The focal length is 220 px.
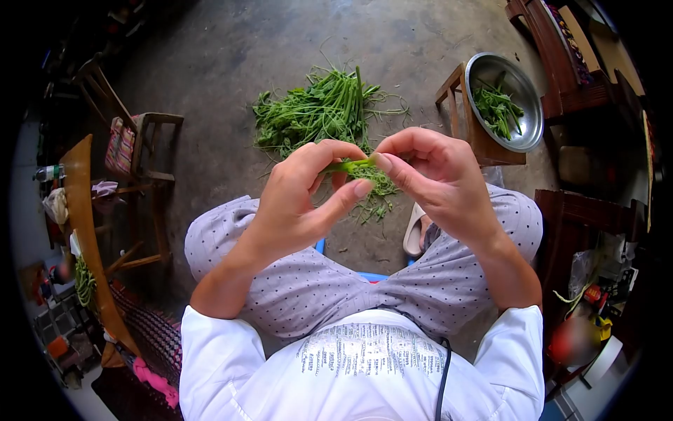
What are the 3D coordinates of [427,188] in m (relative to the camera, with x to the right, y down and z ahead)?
(0.067, -0.017, 0.156)

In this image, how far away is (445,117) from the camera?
2.266 feet

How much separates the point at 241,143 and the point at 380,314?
794 mm

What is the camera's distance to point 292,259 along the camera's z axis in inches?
16.13

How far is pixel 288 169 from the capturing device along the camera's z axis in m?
0.172

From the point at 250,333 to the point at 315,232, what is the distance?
0.680ft

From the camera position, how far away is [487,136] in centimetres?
42.4

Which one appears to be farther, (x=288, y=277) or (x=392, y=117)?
(x=392, y=117)

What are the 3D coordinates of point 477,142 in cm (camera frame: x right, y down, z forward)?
(34.2, -16.9, 43.4)

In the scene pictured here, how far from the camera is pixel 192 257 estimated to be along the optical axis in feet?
0.932

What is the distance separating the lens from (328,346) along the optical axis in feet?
0.794

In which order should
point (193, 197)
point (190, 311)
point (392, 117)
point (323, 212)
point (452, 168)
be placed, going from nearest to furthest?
point (452, 168), point (323, 212), point (190, 311), point (392, 117), point (193, 197)

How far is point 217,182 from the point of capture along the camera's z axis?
2.728 ft

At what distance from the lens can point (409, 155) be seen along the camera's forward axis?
7.58 inches

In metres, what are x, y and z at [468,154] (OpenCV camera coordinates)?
(0.099, -0.043, 0.139)

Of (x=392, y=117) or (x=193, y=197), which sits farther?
(x=193, y=197)

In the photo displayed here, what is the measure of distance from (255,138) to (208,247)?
0.608 metres

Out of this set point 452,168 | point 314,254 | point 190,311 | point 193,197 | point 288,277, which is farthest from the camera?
point 193,197

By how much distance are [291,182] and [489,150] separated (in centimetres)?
50.9

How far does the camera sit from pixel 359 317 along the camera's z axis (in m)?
0.382

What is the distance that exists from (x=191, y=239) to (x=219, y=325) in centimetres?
14.7

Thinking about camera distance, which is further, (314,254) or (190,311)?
(314,254)

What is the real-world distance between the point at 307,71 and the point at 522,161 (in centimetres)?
79.7
